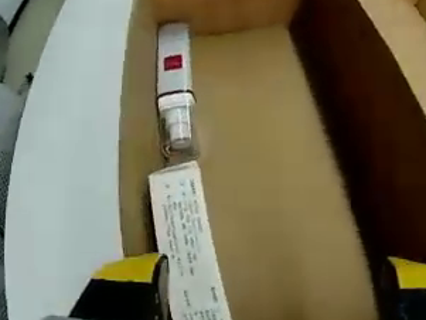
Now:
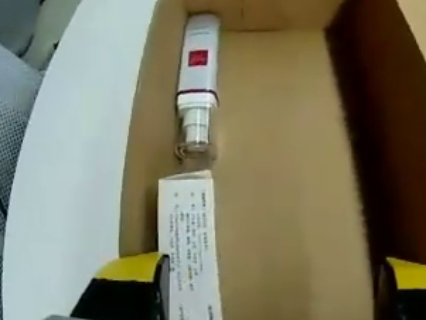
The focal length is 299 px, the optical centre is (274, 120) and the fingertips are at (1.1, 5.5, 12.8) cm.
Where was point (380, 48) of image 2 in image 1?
[340, 35]
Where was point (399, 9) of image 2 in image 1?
out of view
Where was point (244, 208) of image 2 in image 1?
[231, 199]
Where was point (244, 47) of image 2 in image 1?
[214, 48]
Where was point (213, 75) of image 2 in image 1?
[188, 77]
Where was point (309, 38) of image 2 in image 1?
[273, 34]
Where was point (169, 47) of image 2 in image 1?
[145, 55]
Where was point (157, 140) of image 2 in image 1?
[144, 141]
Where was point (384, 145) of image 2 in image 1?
[356, 124]
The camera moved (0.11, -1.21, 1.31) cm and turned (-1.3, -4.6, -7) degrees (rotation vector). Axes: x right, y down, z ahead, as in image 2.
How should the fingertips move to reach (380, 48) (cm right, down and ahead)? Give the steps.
In image 1: (340, 35)
Lens distortion: small
Corrected for the turn = (340, 35) rotated by (1.3, 4.6, 7) degrees = (377, 36)
Parallax in y = 36 - 48 = -12 px
Pixels from centre = 36 - 120 = -84 px
Depth = (focal length * move down - pixels from centre * move ahead) / parallax = (299 * (-1.21) - (-84) * 1.31) / (-12) = (-361.79 - (-110.04)) / (-12) = -251.75 / (-12) = 21.0 cm
Right of the camera: about 7.9 cm
Down from the camera: about -5.4 cm
From the fingertips = (right, down, depth) - fingertips = (7.9, -5.4, 21.0) - (1.1, 5.5, 12.8) = (6.8, -10.9, 8.2) cm
If I closed now, would that point be between the fingertips? no
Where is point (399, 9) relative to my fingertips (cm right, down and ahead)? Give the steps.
In image 1: out of view, so can't triangulate
Depth by eye: about 17.3 cm
Right of the camera: about 8.2 cm
Down from the camera: about -7.3 cm
From the fingertips = (right, down, depth) - fingertips = (8.2, -7.3, 17.3) - (1.1, 5.5, 12.8) = (7.1, -12.8, 4.5) cm
If I closed now, would that point be between the fingertips? no
